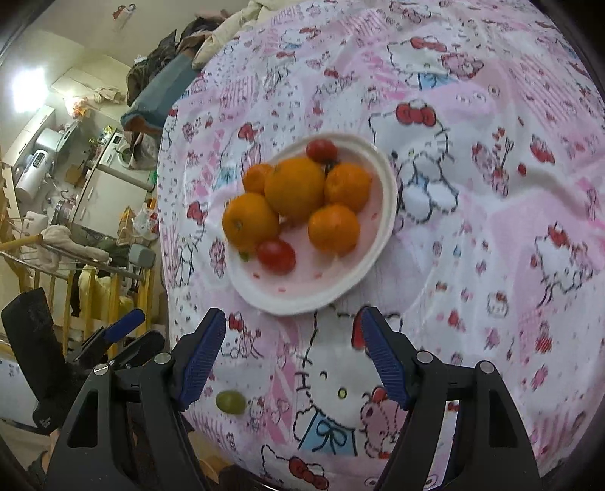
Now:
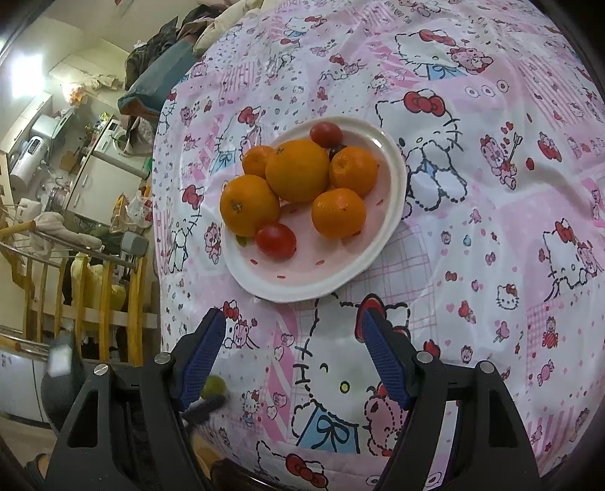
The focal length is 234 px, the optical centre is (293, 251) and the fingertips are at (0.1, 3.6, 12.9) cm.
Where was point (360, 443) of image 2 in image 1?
[357, 446]
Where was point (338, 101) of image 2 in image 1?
[333, 116]
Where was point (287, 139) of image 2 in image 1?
[284, 156]
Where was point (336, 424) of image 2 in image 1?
[334, 428]
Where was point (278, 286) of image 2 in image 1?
[279, 299]
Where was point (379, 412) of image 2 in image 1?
[374, 417]
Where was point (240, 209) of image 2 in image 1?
[241, 227]
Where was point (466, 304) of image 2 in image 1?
[456, 314]
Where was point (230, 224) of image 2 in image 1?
[233, 241]
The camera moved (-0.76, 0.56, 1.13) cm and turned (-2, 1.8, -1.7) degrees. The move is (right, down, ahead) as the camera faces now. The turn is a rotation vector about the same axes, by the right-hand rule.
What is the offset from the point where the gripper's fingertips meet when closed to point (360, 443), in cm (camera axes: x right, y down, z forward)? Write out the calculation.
In image 1: (357, 446)
Lens distortion: too large to triangulate
Estimated depth ≈ 11.8 cm
Right of the camera ≈ 4.8 cm
Down from the camera ≈ 13.6 cm
Offset = (right, down, depth) − fingertips = (4.8, 13.6, 11.8) − (0.1, 3.6, 12.9) = (4.7, 10.0, -1.1) cm
Between the fingers? no
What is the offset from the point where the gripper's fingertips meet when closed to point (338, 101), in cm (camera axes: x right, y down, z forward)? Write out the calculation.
In image 1: (333, 116)
Lens distortion: too large to triangulate
Estimated depth ≈ 23.8 cm
Right of the camera ≈ 5.5 cm
Down from the camera ≈ -18.3 cm
Offset = (right, down, depth) − fingertips = (5.5, -18.3, 23.8) − (0.1, 3.6, 12.9) = (5.4, -21.9, 10.9) cm
Between the fingers? no
